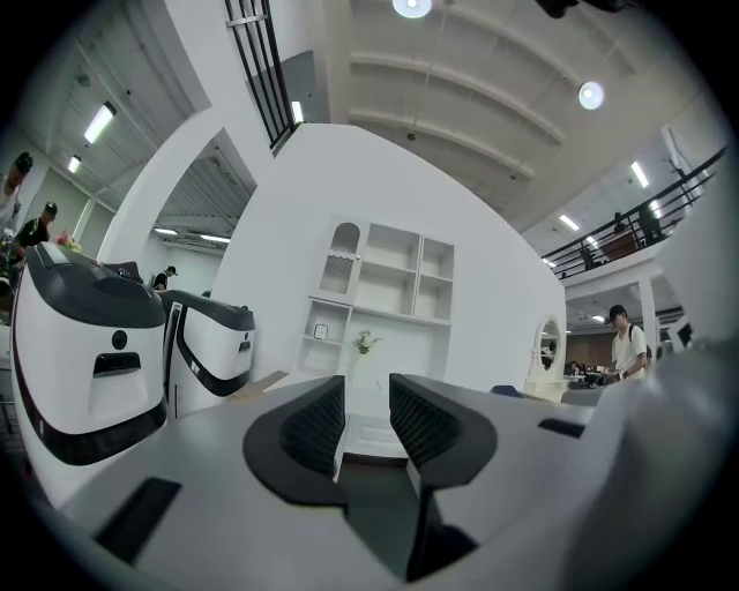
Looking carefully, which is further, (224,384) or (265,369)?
(265,369)

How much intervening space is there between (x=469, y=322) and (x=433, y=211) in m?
1.11

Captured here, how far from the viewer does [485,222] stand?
1642 millimetres

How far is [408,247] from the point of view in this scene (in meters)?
1.44

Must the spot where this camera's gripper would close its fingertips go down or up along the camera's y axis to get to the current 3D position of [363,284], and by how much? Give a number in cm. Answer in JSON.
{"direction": "up", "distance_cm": 12.7}

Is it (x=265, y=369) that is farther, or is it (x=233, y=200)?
(x=233, y=200)

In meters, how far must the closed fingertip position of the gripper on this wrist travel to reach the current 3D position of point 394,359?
1.26

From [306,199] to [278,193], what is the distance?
333 millimetres

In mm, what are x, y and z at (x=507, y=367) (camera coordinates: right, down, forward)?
(1314, 707, 1335)

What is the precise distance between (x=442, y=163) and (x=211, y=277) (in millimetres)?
6244

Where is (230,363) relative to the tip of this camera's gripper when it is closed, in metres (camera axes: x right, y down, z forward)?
(-0.779, 0.332, 0.668)

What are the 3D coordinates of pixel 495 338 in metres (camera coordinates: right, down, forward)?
(1.163, 0.417, 1.376)

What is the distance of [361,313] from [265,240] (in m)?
1.09

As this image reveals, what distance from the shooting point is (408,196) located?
1.60 metres

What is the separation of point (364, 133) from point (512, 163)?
179.31 inches

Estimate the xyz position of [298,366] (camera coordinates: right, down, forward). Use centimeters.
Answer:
(-45.7, 46.9, 102.8)

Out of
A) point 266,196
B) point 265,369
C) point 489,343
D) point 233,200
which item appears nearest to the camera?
point 265,369

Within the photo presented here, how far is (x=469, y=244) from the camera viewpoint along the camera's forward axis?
154.8cm

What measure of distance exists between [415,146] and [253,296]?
5008 mm

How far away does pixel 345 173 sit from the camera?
1609 millimetres

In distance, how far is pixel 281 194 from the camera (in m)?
1.51

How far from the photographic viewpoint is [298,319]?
128.2cm

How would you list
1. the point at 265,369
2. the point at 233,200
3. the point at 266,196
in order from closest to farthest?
the point at 265,369 → the point at 266,196 → the point at 233,200

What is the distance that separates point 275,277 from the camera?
4.381 feet

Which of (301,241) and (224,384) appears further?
(301,241)

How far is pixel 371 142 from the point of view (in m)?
1.77

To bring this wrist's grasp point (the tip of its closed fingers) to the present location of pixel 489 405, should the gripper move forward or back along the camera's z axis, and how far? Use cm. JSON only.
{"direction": "back", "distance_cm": 4.6}
